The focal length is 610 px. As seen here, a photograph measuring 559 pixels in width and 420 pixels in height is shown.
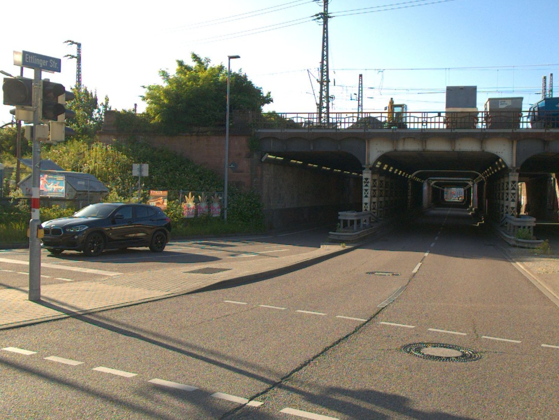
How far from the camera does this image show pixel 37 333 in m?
7.12

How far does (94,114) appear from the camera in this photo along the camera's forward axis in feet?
187

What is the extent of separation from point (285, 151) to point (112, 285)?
2465cm

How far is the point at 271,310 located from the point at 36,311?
3.27 metres

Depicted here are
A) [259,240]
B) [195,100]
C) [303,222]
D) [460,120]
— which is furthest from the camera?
[303,222]

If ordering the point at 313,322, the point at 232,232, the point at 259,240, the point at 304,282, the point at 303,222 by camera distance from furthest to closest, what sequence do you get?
the point at 303,222 → the point at 232,232 → the point at 259,240 → the point at 304,282 → the point at 313,322

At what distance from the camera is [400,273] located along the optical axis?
48.5 feet

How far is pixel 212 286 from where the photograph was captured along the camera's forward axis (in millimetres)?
11167

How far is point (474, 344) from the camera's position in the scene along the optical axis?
277 inches

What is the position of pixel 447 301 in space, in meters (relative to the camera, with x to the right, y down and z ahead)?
(2.90, 1.51, 10.41)

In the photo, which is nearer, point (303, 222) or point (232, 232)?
point (232, 232)

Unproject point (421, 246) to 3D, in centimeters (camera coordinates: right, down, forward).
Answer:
(621, 150, 2643)

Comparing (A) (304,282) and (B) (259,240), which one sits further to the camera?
(B) (259,240)

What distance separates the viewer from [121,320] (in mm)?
8047

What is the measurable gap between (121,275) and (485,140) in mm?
24365

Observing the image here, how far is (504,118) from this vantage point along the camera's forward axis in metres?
31.2

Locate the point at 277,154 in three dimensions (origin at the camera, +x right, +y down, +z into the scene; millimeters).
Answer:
(-91, -3262, 37290)

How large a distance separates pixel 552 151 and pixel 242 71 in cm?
1862

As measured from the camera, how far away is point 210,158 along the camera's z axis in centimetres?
3585

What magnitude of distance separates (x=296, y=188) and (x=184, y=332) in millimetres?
35454

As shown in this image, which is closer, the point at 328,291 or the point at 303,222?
the point at 328,291

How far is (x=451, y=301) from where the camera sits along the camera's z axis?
411 inches

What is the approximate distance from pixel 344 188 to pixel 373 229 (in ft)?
93.0
